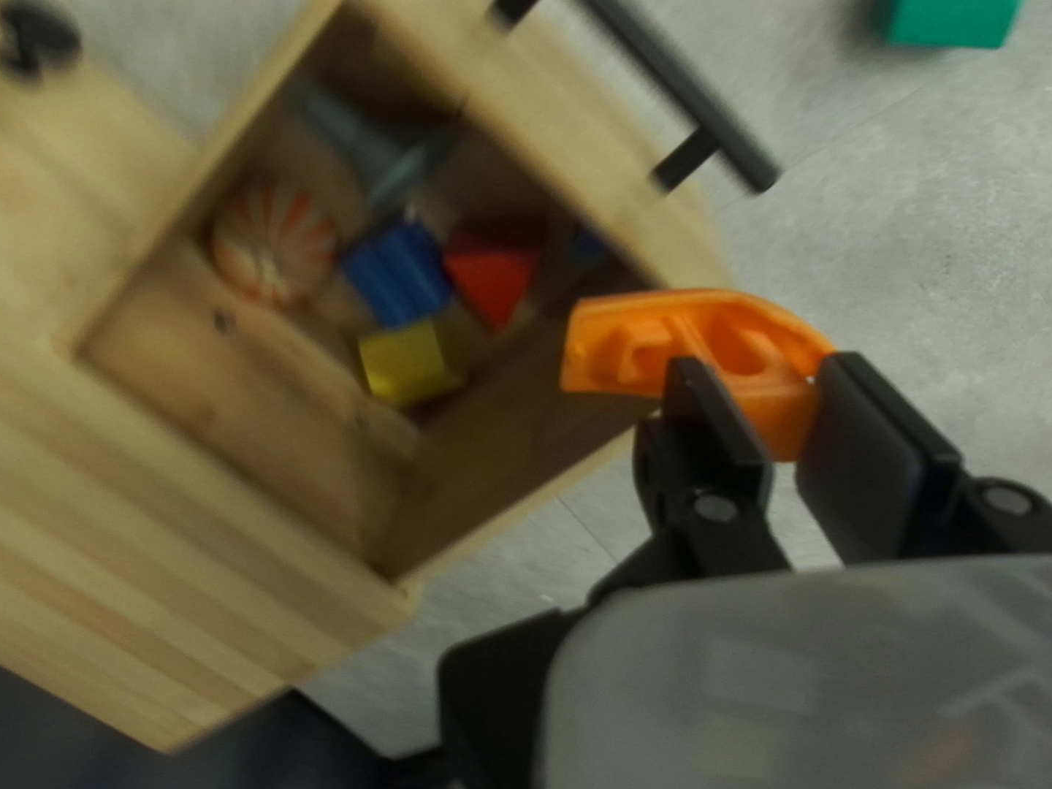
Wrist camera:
* **depth reading for the striped ball (cm):** 34.4
* **object width the yellow block at <408, 364> (cm):** 4.0
* **the open drawer at <456, 511> → the blue block at <397, 275> length (cm):** 10.7
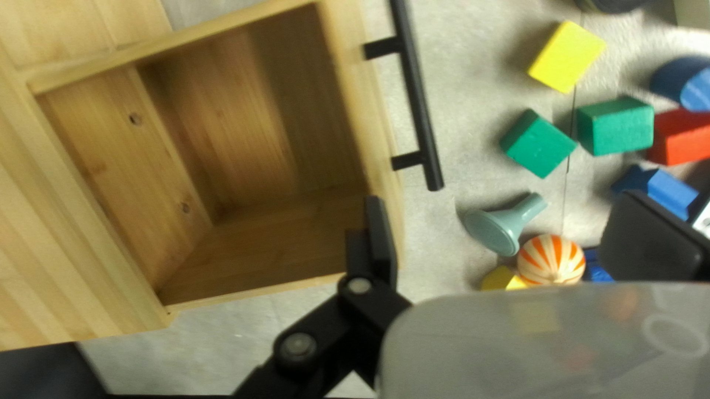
* **depth reading for the drawer (cm):** 20.4
* **object width the green block at <538, 143> (cm):** 4.7
* **the yellow block at <566, 58> → the drawer at <367, 140> length (cm):** 16.7
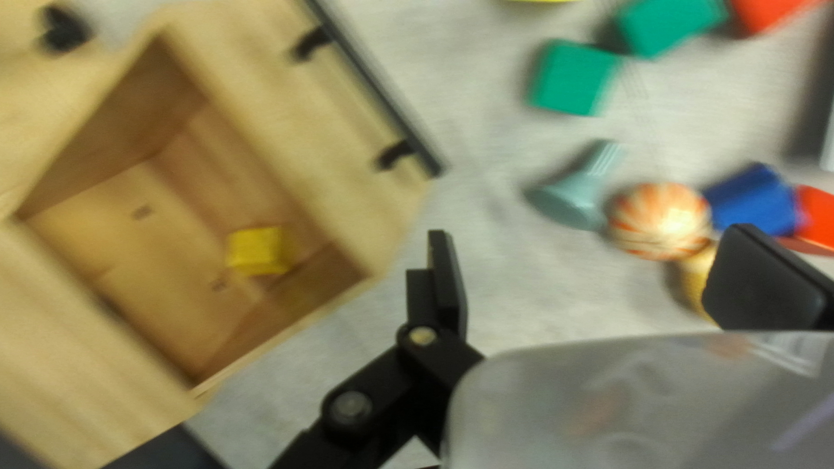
* **depth reading for the yellow block (cm):** 36.9
